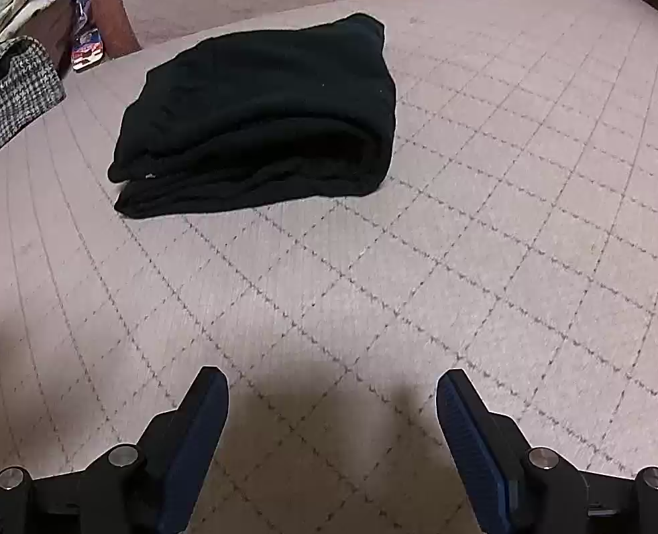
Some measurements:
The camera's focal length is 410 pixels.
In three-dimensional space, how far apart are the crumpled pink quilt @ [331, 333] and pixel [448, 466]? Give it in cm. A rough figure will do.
not in frame

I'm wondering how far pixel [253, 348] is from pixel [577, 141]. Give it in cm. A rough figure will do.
23

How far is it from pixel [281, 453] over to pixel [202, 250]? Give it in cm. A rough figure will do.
13

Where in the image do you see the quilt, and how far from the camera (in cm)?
[572, 207], 19 centimetres

